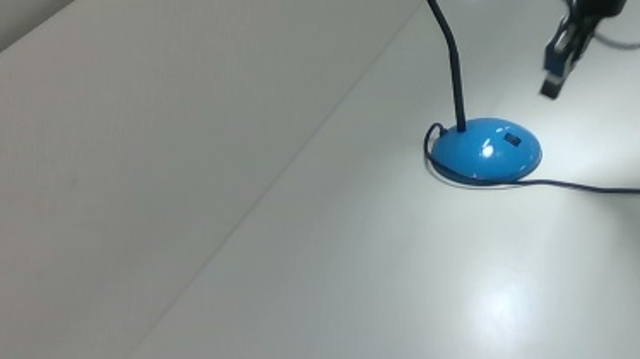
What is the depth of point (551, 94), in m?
1.187
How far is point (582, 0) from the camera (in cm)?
108.7
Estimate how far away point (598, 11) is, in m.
1.090
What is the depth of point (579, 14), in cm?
109.7
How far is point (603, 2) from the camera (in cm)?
108.4
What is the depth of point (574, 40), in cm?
111.3
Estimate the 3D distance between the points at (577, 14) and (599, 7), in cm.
2.4
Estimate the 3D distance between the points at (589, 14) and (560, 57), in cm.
5.3
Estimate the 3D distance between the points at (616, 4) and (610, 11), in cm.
1.0
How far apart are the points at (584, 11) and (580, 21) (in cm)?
1.2
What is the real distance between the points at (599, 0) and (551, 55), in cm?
7.5
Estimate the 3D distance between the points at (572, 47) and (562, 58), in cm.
3.2
